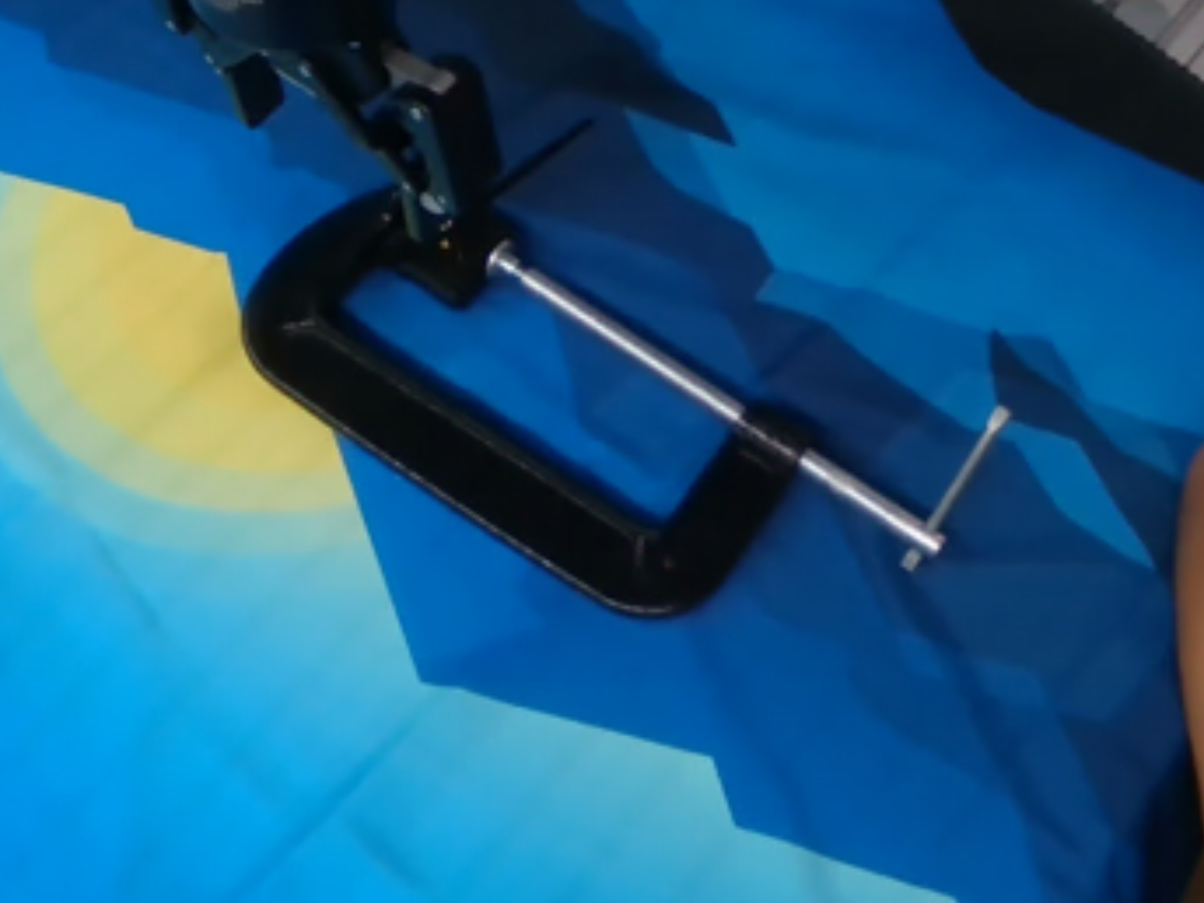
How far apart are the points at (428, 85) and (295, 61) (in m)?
0.052
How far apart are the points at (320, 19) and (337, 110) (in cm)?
5.3
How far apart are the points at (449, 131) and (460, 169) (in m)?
0.032
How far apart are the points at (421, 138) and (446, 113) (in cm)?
1.4
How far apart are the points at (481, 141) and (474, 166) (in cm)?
1.2
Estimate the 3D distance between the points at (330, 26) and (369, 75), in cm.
2.8
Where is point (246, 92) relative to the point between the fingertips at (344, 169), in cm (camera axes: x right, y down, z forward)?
-3.7, -3.0, -0.7
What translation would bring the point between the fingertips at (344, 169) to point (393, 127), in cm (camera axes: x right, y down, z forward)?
3.0, -0.9, -6.9
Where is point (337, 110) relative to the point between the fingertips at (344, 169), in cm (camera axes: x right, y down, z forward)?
1.2, -1.4, -8.0
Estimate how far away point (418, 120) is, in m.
0.537
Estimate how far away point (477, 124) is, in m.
0.556
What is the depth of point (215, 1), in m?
0.510
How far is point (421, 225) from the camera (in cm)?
61.1
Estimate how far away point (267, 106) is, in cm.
65.1
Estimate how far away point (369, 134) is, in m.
0.566
